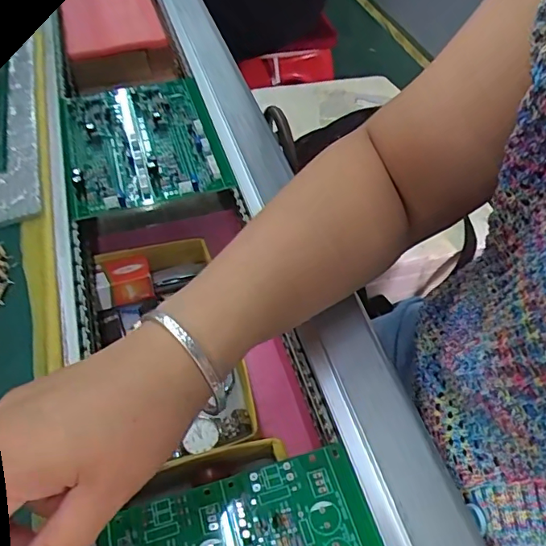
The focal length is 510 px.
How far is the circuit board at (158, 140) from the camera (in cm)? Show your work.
Opposite edges: (66, 174), (221, 145)
True size ~ 14.7 cm
Size in pixels = sqrt((221 - 66)**2 + (174 - 145)**2) = 158 px
Depth = focal length * true size / size in pixels = 510 * 14.7 / 158 = 47.4 cm
